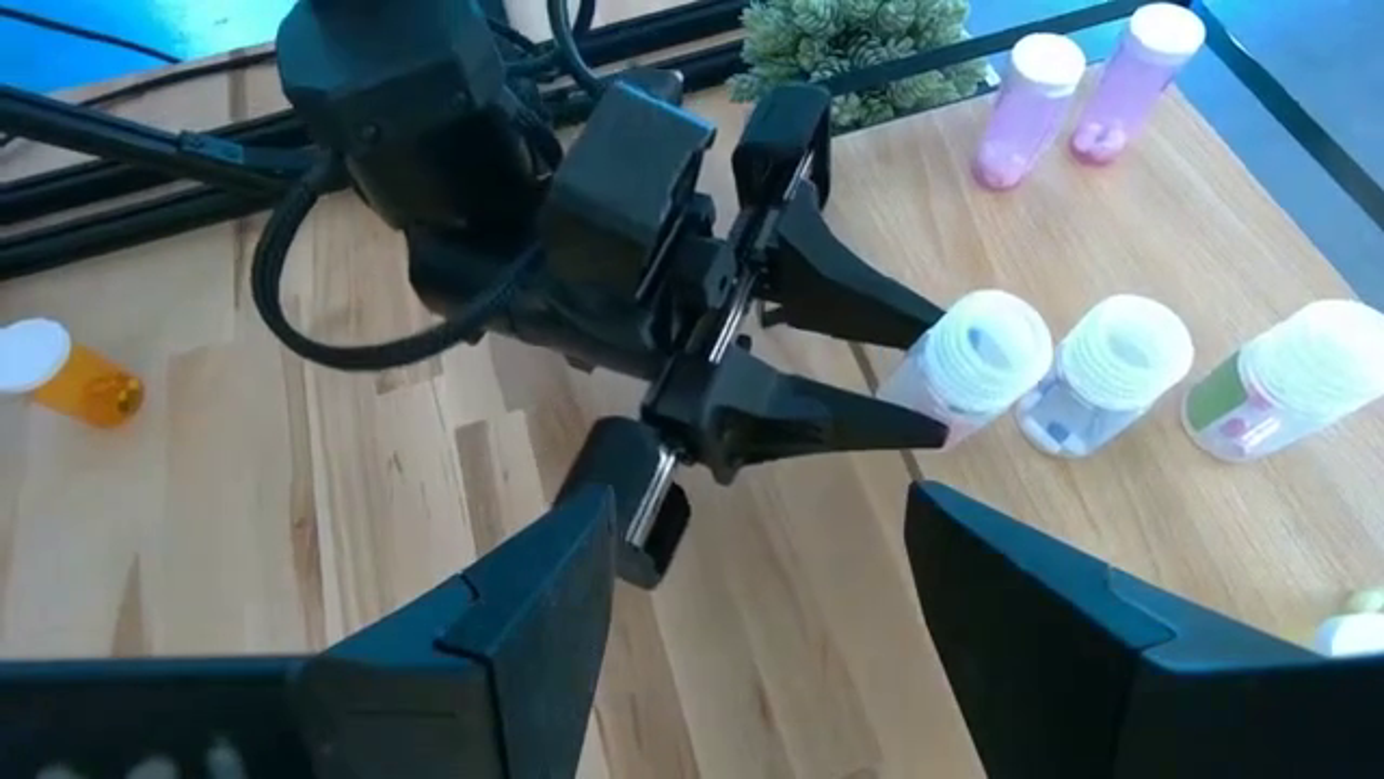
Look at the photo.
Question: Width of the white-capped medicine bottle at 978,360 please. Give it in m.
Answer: 0.032 meters

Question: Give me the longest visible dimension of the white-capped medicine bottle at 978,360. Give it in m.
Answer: 0.046 meters

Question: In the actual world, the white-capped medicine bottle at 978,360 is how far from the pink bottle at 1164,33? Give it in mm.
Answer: 164 millimeters

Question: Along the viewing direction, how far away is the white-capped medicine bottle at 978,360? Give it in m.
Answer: 0.211 meters

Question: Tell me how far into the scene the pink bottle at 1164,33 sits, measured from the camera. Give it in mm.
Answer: 263 millimeters

